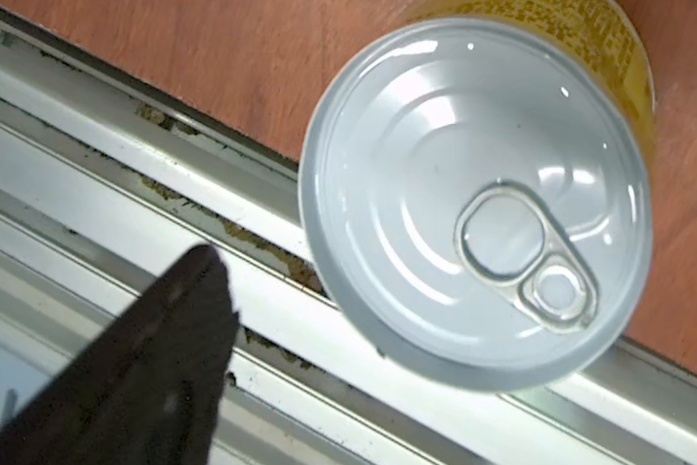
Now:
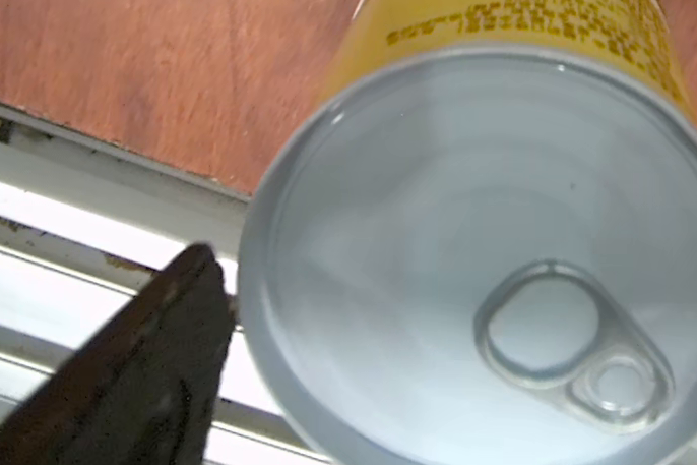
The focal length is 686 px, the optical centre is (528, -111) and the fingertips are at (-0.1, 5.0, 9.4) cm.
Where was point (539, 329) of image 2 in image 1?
[499, 239]
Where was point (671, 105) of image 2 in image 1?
[586, 72]
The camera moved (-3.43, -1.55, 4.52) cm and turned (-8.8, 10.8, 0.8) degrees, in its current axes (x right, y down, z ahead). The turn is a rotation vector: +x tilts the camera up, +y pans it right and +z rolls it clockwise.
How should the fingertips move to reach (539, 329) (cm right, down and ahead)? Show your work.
Match in image 1: (499, 239)
Lens distortion: small
Without the rotation = (499, 239) rotated by (8.8, -10.8, -0.8) degrees = (377, 123)
Parallax in y = 123 − 329 = -206 px
Pixels from centre = 123 − (-111) = 234 px
Depth = (focal length × move down − pixels from centre × move ahead) / parallax = (686 × (-1.55) − 234 × 4.52) / (-206) = (-1063.3 − 1057.68) / (-206) = -2120.98 / (-206) = 10.3 cm
Right of the camera ≈ 0.2 cm
Down from the camera ≈ 6.2 cm
From the fingertips = (right, down, depth) − fingertips = (0.2, 6.2, 10.3) − (-0.1, 5.0, 9.4) = (0.3, 1.2, 0.9) cm
Is that point where the fingertips would close? maybe
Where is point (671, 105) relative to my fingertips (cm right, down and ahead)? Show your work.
Match in image 1: (586, 72)
Lens distortion: small
Without the rotation = (586, 72) rotated by (8.8, -10.8, -0.8) degrees = (458, -37)
Parallax in x = 458 − 671 = -213 px
Pixels from centre = 458 − 528 = -70 px
Depth = (focal length × move right − pixels from centre × move ahead) / parallax = (686 × (-3.43) − (-70) × 4.52) / (-213) = (-2352.98 − (-316.4)) / (-213) = -2036.58 / (-213) = 9.6 cm
Right of the camera ≈ 2.0 cm
Down from the camera ≈ 2.8 cm
From the fingertips = (right, down, depth) − fingertips = (2.0, 2.8, 9.6) − (-0.1, 5.0, 9.4) = (2.1, -2.2, 0.2) cm
Is that point where the fingertips would close? no
